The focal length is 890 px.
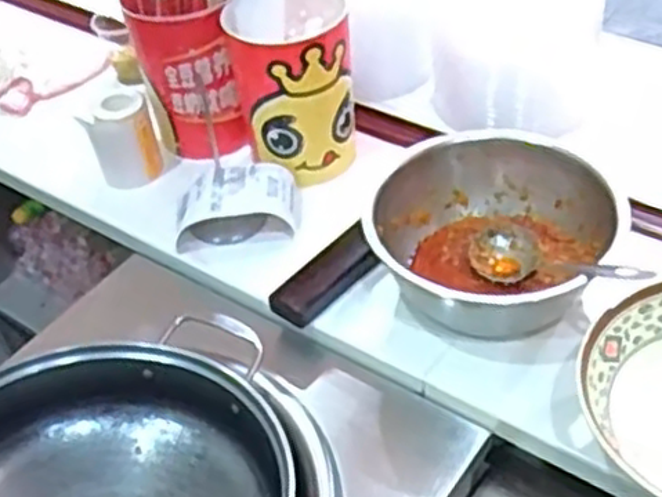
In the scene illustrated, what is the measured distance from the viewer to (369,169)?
3.011 feet

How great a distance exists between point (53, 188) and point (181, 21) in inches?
11.79

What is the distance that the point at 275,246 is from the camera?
0.852 m

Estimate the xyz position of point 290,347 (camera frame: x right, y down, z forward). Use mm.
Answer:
(-37, 91, 811)

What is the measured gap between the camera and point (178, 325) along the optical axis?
0.788 metres

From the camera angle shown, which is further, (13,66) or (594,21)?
(13,66)

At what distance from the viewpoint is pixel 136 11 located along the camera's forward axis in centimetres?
88.1

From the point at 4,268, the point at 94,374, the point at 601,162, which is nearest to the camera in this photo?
the point at 94,374

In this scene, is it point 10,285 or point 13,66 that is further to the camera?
point 10,285

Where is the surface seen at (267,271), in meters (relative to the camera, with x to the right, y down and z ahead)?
(-0.060, 0.022, 0.838)

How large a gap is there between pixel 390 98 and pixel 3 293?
779mm

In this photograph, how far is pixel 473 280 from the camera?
31.11 inches

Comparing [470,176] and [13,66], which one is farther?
[13,66]

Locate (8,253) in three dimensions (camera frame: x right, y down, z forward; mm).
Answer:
(-511, 8, 1413)

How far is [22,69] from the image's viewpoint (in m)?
1.099

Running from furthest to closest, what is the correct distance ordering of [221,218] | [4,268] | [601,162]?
[4,268] → [601,162] → [221,218]

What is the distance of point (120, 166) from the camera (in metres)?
0.938

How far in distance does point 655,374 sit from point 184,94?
1.732ft

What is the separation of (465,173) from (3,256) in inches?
35.87

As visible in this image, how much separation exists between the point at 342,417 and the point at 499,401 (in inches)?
5.15

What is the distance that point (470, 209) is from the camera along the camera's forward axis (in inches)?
32.80

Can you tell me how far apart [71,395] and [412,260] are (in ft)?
1.048

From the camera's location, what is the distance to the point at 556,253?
781 millimetres
